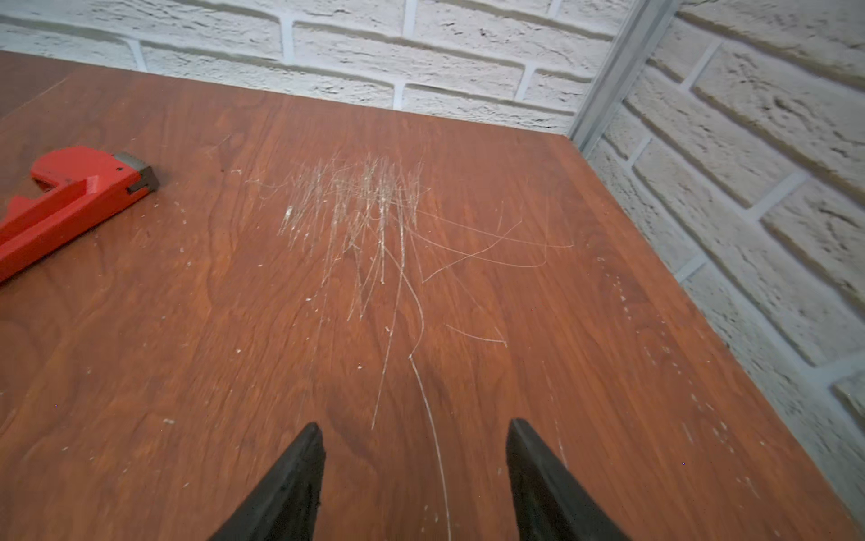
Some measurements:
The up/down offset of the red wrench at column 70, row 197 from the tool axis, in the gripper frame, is 1.4 in up.
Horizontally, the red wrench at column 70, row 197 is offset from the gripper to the left.
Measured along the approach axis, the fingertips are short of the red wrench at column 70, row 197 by 5.4 in.
